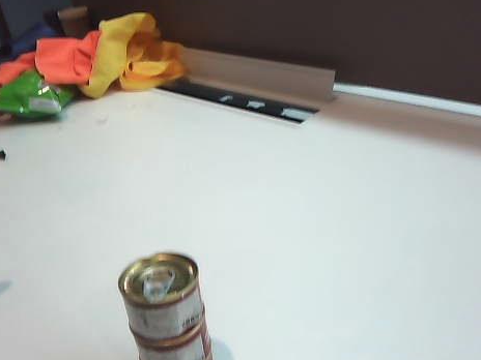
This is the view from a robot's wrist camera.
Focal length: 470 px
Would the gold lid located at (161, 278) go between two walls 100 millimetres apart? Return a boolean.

True

